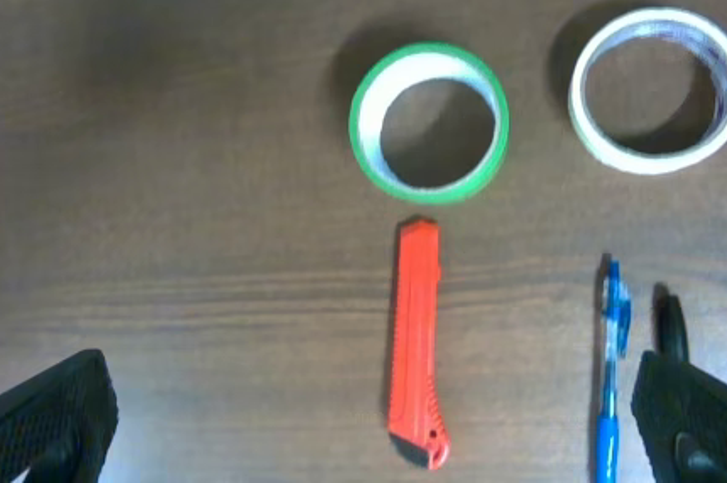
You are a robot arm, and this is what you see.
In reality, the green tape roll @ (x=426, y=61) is 8.9cm wide.
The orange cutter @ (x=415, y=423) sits 33.3cm from the camera.
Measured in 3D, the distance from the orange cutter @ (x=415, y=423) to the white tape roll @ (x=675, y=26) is 27.9cm.
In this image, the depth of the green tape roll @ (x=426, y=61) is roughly 32.4cm.
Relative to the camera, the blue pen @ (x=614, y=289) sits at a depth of 31.9cm.
